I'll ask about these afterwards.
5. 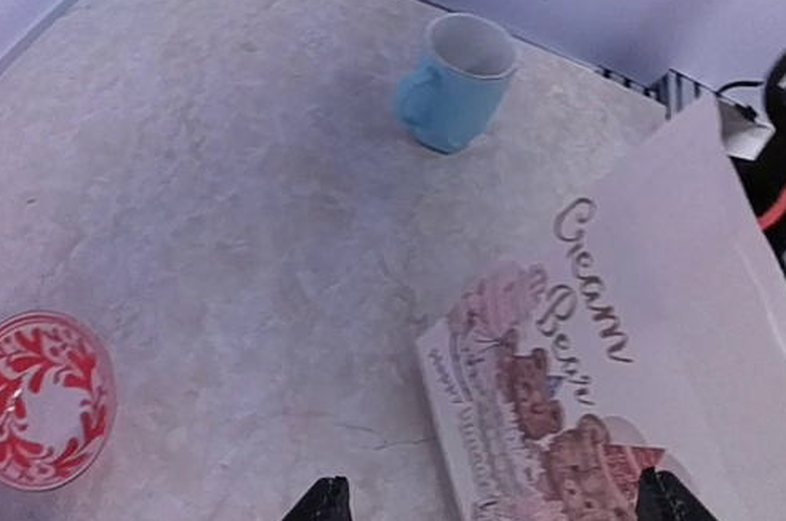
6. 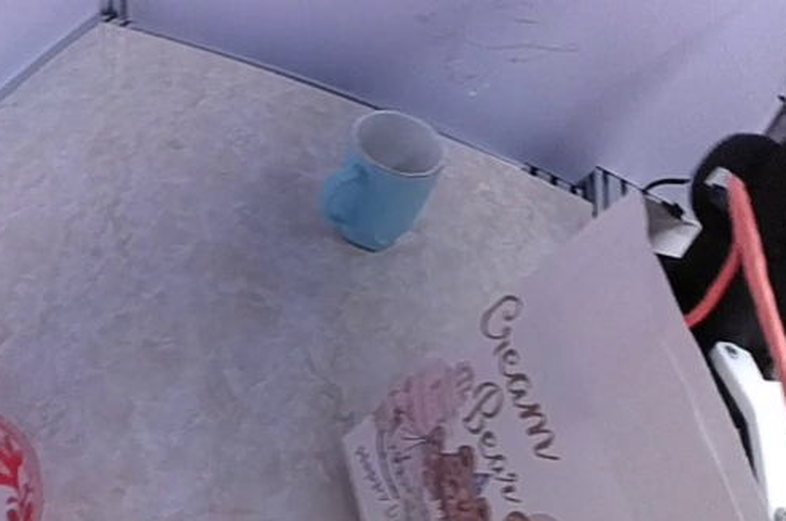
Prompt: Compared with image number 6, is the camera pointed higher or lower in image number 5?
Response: Lower.

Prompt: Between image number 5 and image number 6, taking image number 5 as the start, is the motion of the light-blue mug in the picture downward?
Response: Yes.

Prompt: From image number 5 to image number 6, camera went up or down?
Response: Up.

